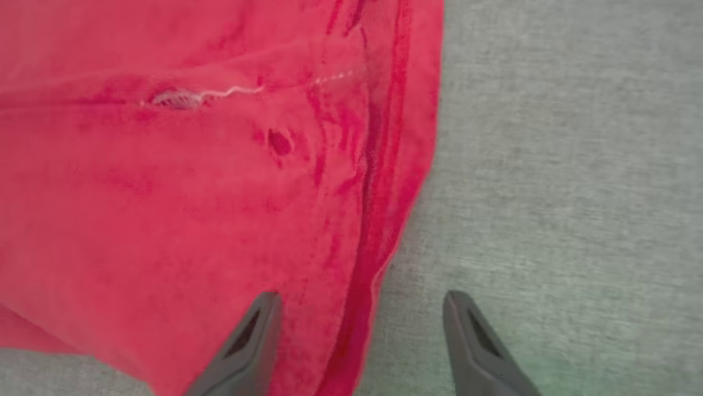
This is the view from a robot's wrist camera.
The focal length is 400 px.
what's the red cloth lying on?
a grey woven fabric surface
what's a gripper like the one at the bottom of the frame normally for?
It's used to grasp, hold and move objects.
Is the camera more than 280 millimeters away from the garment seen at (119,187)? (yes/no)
No
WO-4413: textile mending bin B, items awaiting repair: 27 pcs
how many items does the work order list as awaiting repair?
The work order lists 27 pcs awaiting repair.
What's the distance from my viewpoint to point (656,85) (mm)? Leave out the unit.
137
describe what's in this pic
A worn red cloth item with a torn seam and a small hole lies on a grey woven surface, with two dark gripper fingers at the bottom edge.
